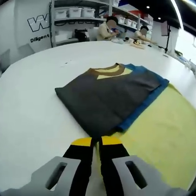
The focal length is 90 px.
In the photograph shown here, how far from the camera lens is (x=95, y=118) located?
0.459ft

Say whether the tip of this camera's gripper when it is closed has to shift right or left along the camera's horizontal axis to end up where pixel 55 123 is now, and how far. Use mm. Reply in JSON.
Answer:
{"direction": "left", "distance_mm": 66}

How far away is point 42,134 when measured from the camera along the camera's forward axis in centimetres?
11.6

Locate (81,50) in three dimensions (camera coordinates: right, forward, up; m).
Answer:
(-0.106, 0.502, 0.316)

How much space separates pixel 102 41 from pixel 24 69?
914 millimetres

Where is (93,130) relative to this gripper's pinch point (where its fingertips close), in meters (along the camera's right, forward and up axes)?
(0.001, 0.000, 0.001)

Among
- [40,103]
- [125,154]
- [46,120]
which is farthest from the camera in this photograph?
[40,103]

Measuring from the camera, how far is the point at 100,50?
0.490 metres

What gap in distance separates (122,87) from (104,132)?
12.2cm

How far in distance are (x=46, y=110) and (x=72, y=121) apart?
0.209ft

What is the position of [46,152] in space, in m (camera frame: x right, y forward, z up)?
(-0.077, 0.096, -0.083)

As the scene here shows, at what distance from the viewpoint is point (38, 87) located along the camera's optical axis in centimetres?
20.4

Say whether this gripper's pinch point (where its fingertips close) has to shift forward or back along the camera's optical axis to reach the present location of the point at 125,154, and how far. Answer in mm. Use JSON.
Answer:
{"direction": "back", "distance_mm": 61}

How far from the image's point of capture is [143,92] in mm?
197

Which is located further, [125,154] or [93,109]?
[93,109]

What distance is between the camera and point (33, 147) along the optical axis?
0.096 metres

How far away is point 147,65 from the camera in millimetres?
370

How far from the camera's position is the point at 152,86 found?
218mm

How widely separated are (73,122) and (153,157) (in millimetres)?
149

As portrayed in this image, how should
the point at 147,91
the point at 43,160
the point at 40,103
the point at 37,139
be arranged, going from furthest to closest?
the point at 147,91
the point at 40,103
the point at 37,139
the point at 43,160

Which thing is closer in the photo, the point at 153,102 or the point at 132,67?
the point at 153,102

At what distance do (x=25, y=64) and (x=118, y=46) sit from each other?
0.758 m

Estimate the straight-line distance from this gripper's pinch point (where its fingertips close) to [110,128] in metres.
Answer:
0.028

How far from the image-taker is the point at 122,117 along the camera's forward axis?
5.68 inches

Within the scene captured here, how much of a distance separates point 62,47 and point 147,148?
0.858m

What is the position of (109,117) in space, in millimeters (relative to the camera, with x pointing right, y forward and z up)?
(20, 144, -32)
